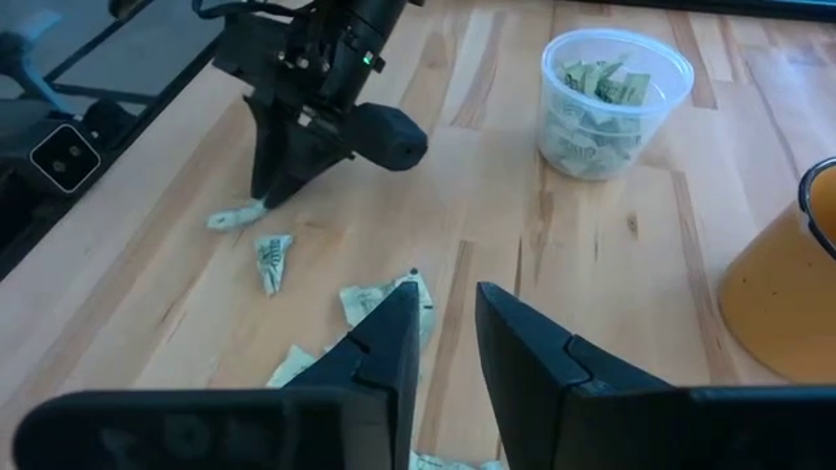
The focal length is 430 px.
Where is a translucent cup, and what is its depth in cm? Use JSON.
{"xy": [591, 152], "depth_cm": 31.1}
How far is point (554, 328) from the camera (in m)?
0.077
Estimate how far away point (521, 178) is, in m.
0.358
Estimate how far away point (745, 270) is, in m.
0.259
